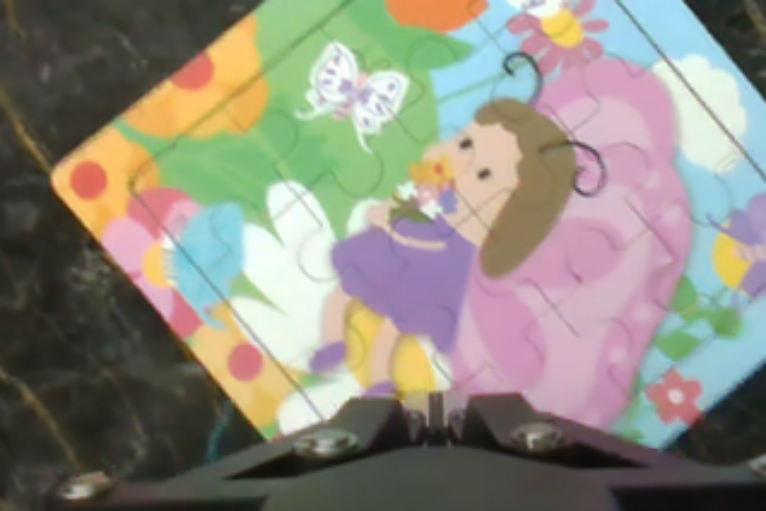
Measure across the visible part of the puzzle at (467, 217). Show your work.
Actual size ≈ 14.8 cm
Opposite edges: (239, 406), (702, 24)
Apparent size = √((702 − 239)² + (406 − 24)²) = 600 px
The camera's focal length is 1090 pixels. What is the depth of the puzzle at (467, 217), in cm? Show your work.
Distance from the camera = focal length × actual size ÷ apparent size = 1090 × 14.8 ÷ 600 = 26.9 cm
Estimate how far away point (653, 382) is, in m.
0.271
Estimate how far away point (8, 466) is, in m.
0.266
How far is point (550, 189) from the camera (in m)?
0.269
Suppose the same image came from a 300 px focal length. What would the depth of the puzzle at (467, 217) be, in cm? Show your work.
Distance from the camera = focal length × actual size ÷ apparent size = 300 × 14.8 ÷ 600 = 7.4 cm
